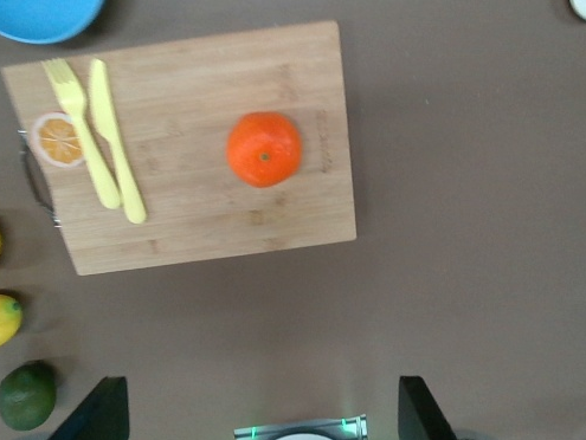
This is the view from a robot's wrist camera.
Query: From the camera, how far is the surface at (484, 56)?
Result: 18 in, roughly.
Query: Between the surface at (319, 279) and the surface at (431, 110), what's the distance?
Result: Best guess: 9 in.
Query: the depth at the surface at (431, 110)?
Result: Estimated at 19 in.
